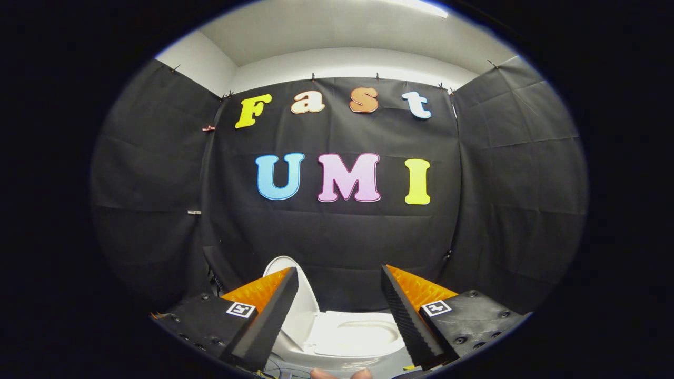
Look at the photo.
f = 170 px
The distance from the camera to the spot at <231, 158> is 40.9 in.
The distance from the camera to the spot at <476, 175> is 32.5 in.
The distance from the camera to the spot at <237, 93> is 41.1 in.
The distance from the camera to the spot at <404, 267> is 39.4 in.
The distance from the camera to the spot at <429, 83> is 38.9 in.
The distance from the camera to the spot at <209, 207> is 40.0 in.
